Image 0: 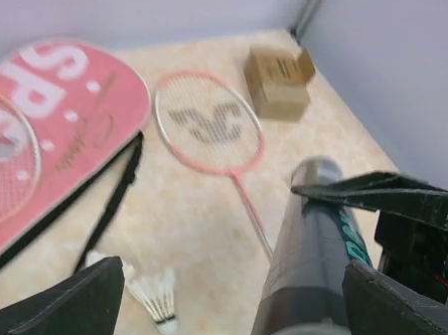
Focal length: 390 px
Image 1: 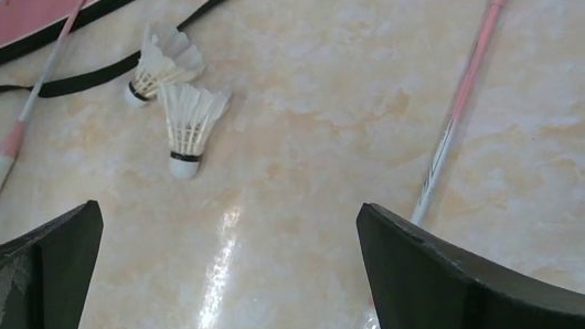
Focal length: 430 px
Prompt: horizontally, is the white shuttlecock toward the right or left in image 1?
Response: left

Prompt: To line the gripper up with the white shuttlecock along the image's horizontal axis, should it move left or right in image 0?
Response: left

